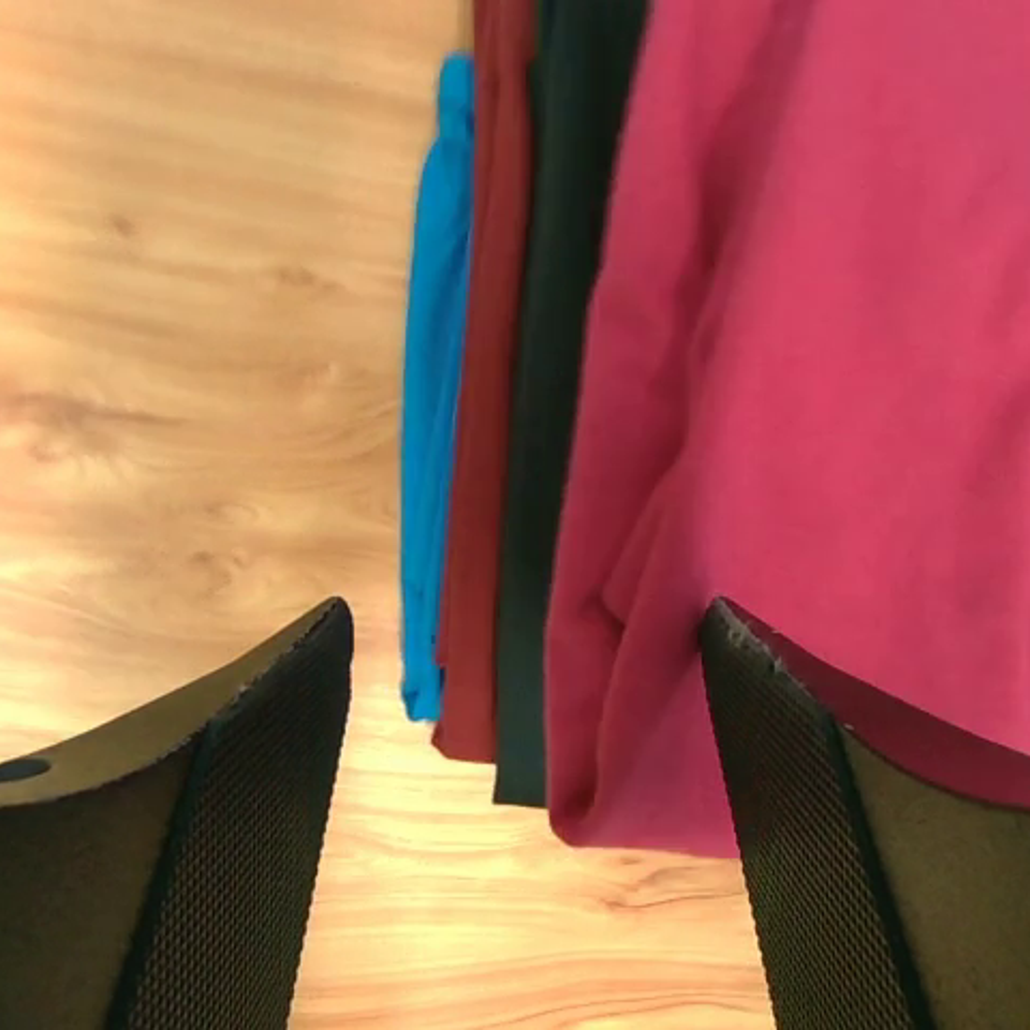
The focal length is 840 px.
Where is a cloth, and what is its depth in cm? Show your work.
Location: (436, 322)
Edge pixels: (411, 717), (451, 57)
Span in the image = √((451 − 411)² + (717 − 57)²) = 661 px
Physical span ≈ 18.3 cm
Distance from the camera = focal length × physical span ÷ span in the image = 840 × 18.3 ÷ 661 = 23.3 cm
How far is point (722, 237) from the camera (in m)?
0.16
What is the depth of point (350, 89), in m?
0.22
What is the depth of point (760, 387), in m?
0.16
